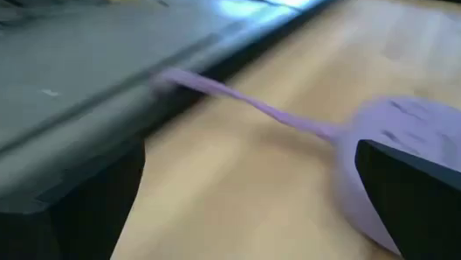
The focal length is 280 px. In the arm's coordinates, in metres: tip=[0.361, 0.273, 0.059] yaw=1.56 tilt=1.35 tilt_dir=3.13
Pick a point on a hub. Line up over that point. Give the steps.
Hub: at (415, 133)
Where the gripper would land: (241, 255)
Error right in the image: about 0.116 m
Error up in the image: about 0.061 m
Image right, in the arm's axes = (cos(yaw), sin(yaw)) = (cos(1.56), sin(1.56)) = (0.011, 1.000)
Image up, in the arm's axes = (-sin(yaw), cos(yaw)) = (-1.000, 0.011)
Move = error right * image right + error up * image up = 0.116 * (0.011, 1.000) + 0.061 * (-1.000, 0.011) = (-0.060, 0.117) m
Goal = tip + move = (0.361, 0.273) + (-0.060, 0.117) = (0.301, 0.390) m
Length of the move = sqrt((-0.060)^2 + 0.117^2) = 0.131 m
Already lined up (within 0.02 m)? 0.131 >= 0.02, so no
